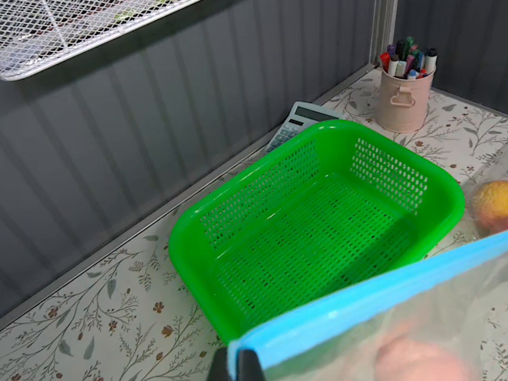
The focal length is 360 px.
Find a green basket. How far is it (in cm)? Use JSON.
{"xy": [340, 209], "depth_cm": 60.1}
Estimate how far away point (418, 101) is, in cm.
66.6
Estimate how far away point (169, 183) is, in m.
0.679
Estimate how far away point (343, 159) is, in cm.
63.4
